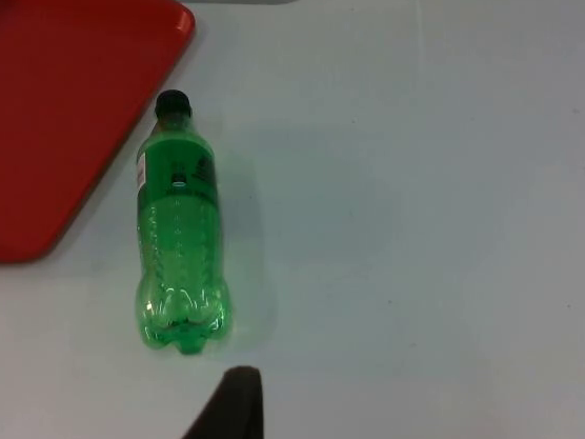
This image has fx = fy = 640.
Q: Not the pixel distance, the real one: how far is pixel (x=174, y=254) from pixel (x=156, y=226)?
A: 2.5 centimeters.
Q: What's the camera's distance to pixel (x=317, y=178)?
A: 54.3 centimeters.
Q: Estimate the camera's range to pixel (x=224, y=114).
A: 60.0 centimeters.
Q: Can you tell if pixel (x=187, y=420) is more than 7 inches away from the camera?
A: Yep.
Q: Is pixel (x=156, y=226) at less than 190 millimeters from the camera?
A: Nope.
